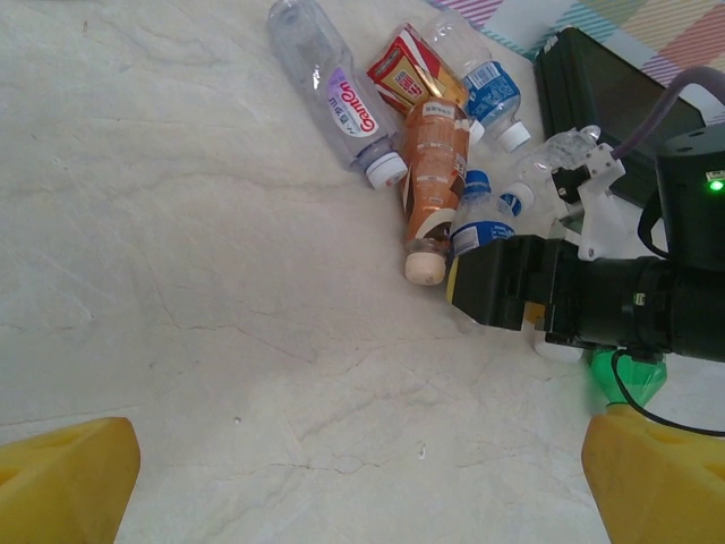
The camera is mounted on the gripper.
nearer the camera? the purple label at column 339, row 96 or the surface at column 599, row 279 surface at column 599, row 279
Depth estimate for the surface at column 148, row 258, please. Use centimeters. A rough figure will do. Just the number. 29
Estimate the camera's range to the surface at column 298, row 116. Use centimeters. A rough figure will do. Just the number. 39
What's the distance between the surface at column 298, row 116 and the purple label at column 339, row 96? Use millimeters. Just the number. 52
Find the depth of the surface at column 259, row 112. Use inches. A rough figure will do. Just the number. 15
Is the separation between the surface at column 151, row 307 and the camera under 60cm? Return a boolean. True
